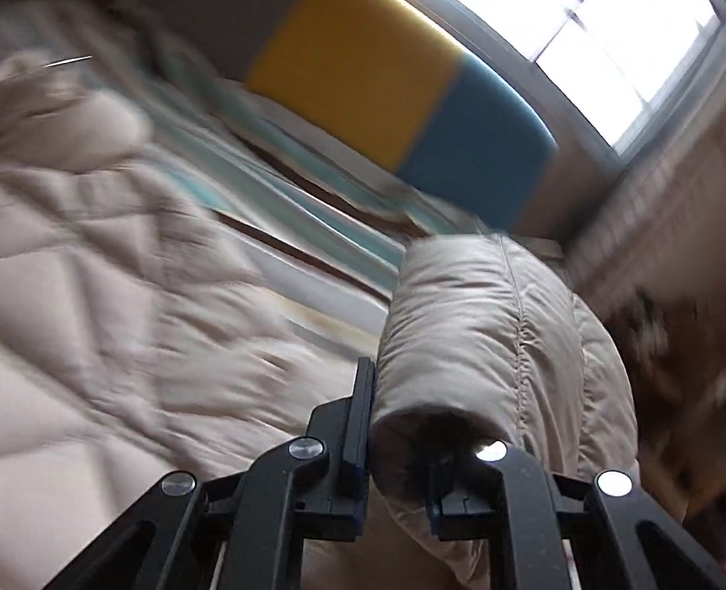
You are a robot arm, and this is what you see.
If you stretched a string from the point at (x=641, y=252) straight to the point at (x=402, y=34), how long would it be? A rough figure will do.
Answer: around 101 centimetres
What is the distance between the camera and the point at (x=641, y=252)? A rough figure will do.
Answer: around 114 centimetres
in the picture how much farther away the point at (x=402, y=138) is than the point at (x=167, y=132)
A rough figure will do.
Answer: around 41 centimetres
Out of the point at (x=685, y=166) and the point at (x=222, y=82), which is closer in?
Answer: the point at (x=222, y=82)
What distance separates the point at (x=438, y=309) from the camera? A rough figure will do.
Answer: around 11 centimetres
